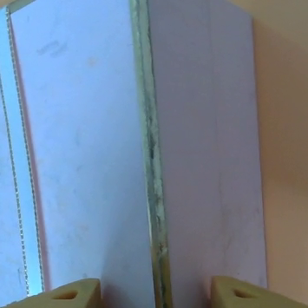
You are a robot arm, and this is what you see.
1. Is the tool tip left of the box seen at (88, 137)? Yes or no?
no
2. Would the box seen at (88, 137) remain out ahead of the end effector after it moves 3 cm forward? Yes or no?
no
